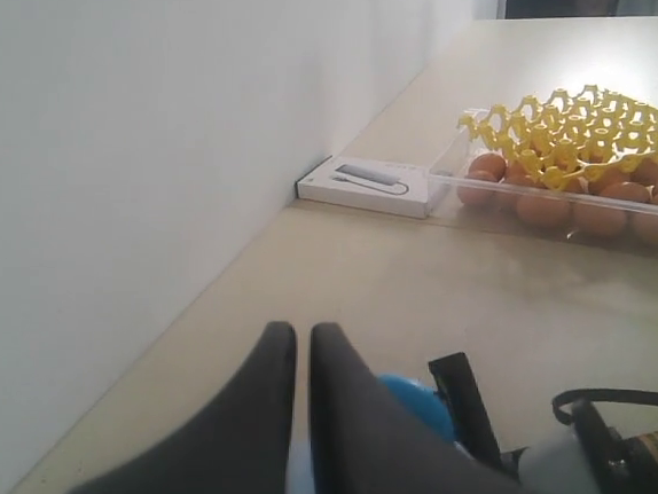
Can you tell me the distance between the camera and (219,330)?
538 millimetres

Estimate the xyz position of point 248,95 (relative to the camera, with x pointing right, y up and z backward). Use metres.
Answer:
(-0.084, 0.158, -0.582)

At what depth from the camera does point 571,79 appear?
3.403 feet

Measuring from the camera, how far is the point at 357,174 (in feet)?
2.407

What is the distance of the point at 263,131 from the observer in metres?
0.621

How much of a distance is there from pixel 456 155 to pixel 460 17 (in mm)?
777

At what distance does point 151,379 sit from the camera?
490 millimetres

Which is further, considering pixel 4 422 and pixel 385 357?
pixel 385 357

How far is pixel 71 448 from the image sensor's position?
432mm

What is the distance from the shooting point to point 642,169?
62.5 centimetres

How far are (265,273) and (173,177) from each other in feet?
0.532

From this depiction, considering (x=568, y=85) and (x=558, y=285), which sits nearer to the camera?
(x=558, y=285)

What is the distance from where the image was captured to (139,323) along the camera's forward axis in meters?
0.485

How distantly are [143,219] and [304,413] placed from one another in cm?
39.4

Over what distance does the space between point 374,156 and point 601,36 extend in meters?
0.753

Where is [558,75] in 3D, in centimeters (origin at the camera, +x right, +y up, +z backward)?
(42.6, 32.0, -106.2)

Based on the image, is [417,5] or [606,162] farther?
[417,5]
